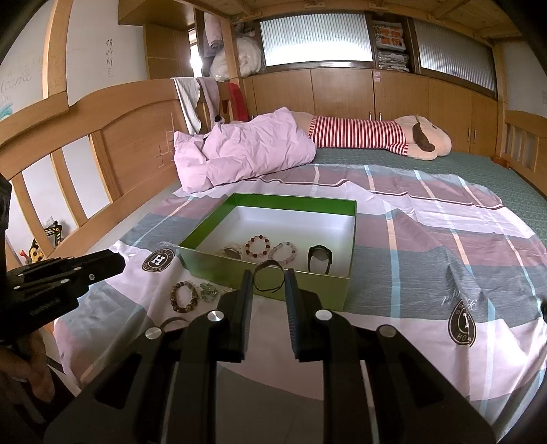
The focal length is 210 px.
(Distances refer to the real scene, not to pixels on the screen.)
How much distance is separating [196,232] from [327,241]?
0.251 metres

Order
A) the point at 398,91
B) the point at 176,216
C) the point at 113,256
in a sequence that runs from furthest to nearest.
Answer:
the point at 398,91
the point at 176,216
the point at 113,256

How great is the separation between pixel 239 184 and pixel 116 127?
470 millimetres

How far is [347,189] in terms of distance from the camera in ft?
1.872

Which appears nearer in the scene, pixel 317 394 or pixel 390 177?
pixel 317 394

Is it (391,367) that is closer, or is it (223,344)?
(391,367)

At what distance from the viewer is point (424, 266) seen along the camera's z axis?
0.297 m

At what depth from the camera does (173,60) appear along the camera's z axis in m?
1.807

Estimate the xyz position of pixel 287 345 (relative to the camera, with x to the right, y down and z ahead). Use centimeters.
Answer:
(2.2, 15.9, 23.8)

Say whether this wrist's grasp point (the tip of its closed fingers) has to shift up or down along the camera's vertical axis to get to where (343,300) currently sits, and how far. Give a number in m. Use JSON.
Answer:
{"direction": "down", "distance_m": 0.067}

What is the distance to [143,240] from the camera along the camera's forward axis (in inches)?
19.22

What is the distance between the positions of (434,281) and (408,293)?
0.201ft

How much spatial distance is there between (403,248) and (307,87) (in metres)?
1.156

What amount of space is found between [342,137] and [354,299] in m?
0.926

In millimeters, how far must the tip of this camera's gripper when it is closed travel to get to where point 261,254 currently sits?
269

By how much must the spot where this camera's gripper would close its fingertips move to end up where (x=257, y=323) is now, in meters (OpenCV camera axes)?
(-0.019, 0.106, 0.142)

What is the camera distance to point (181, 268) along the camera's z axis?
382 mm

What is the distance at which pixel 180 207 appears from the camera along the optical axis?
636 mm

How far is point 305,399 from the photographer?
0.170m

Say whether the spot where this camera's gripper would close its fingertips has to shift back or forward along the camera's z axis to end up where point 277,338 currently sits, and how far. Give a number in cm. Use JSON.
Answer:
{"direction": "forward", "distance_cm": 12.0}

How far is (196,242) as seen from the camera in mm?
375

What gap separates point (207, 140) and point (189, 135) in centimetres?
8.8

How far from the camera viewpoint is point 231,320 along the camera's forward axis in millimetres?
73

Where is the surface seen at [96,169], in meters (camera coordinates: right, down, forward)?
(-0.513, -0.155, 0.449)

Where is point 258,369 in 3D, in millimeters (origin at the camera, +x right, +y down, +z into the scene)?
(-14, 180, 211)

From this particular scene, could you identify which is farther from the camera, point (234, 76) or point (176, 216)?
point (234, 76)

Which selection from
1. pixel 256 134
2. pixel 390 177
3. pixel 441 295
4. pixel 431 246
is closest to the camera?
pixel 441 295
